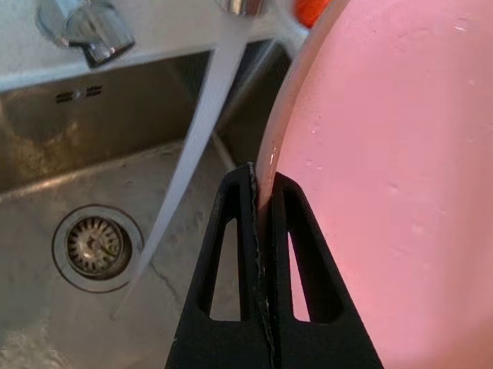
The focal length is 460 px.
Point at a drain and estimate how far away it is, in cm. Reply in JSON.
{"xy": [97, 242], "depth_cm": 59.8}
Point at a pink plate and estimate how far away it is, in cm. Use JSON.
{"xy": [458, 132], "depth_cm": 18.8}
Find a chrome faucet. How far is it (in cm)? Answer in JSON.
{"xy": [82, 22], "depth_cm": 39.0}
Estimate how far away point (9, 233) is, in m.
0.562
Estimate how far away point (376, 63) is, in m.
0.160
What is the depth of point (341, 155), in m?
0.163
